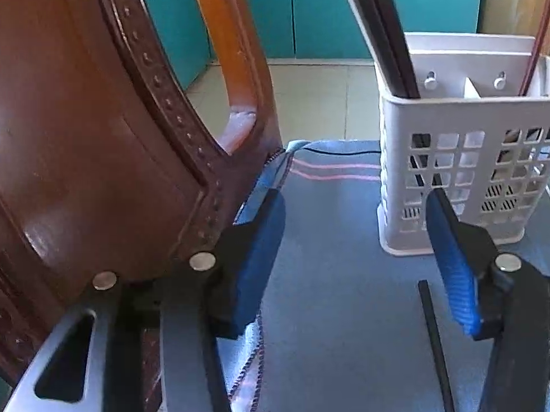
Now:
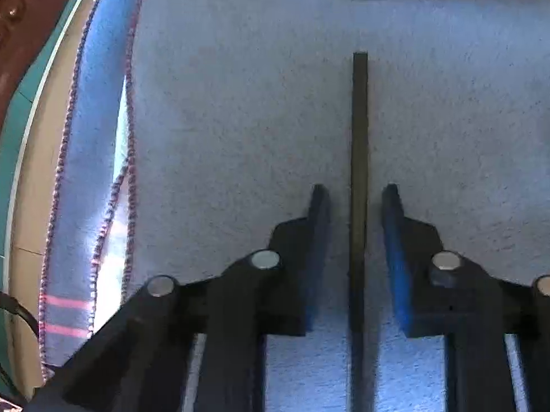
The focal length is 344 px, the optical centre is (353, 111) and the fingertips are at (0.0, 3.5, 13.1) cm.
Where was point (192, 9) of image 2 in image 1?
[294, 256]
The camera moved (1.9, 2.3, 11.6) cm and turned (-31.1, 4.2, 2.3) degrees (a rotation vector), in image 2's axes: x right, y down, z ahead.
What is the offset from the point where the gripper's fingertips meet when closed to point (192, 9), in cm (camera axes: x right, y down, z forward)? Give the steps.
Same point in image 1: (294, 256)
Lens distortion: too large to triangulate
Estimated depth ~ 16.1 cm
Right of the camera ~ -8.4 cm
Down from the camera ~ -5.4 cm
Offset = (right, down, depth) - fingertips = (-8.4, -5.4, 16.1) - (0.0, 3.5, 13.1) = (-8.4, -8.9, 3.0) cm
Between the fingers? no
